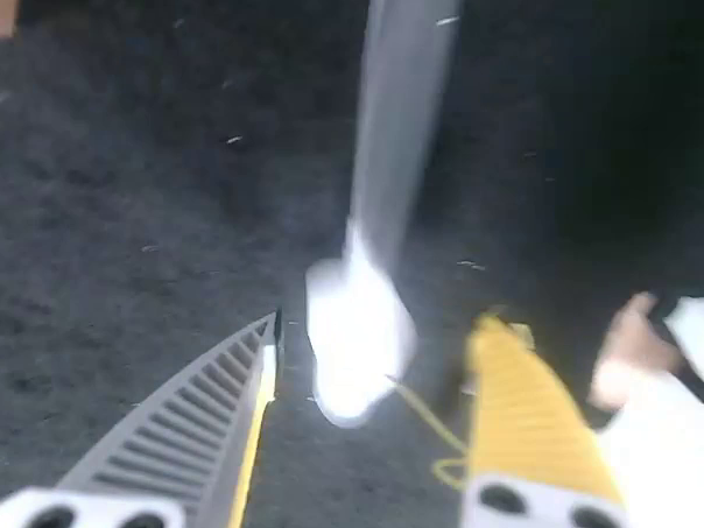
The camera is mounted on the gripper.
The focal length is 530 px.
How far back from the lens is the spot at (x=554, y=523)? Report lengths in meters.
0.074 m
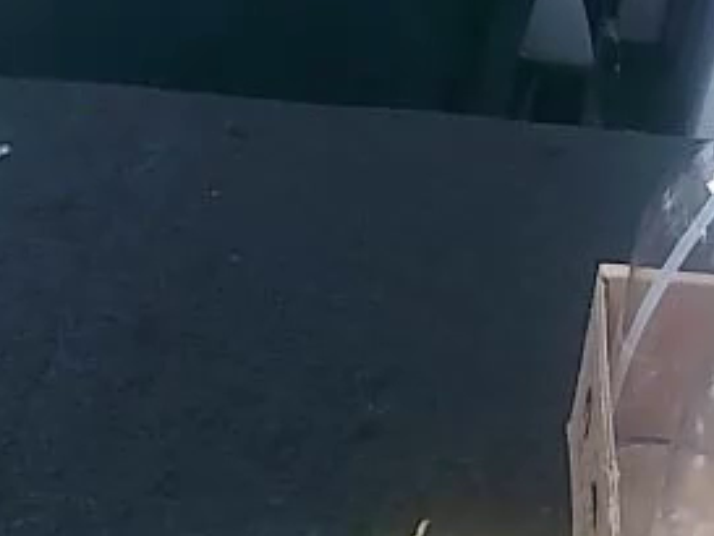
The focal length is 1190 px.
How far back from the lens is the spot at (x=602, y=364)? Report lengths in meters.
0.255 m
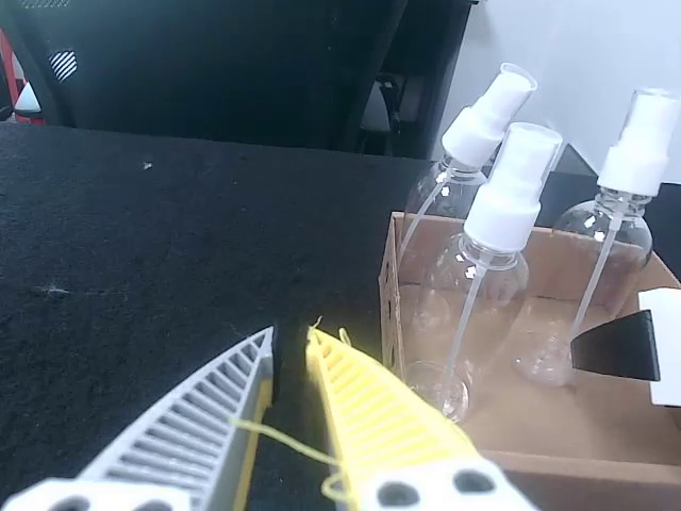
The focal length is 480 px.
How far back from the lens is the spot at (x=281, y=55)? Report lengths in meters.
0.554 m
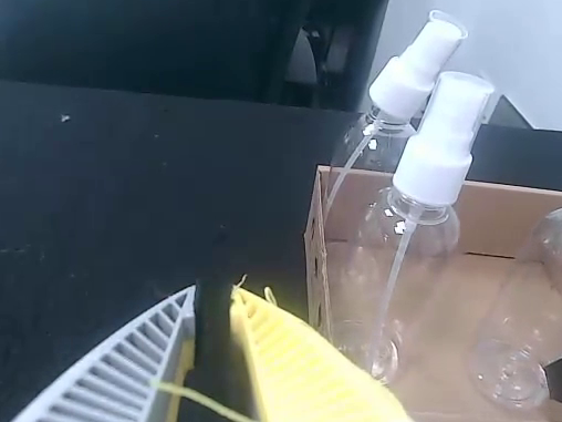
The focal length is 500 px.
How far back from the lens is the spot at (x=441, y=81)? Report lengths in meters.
0.169 m
